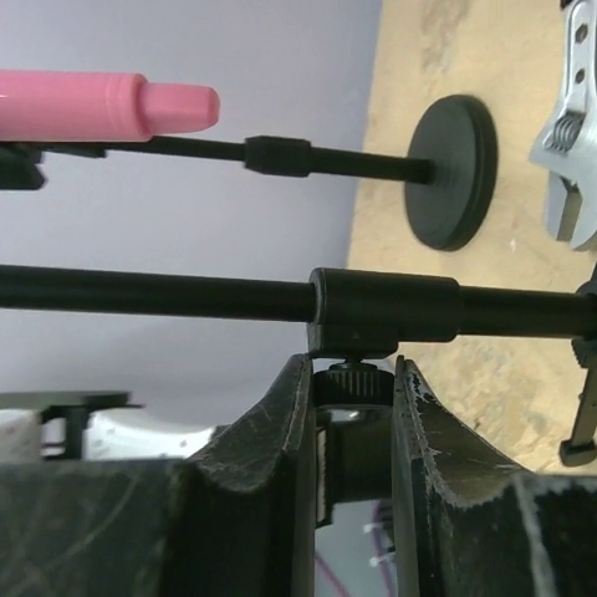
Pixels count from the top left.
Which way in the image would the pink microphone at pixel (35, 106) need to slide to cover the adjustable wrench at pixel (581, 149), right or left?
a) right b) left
a
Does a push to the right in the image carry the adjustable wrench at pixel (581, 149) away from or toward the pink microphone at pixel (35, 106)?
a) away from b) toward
a
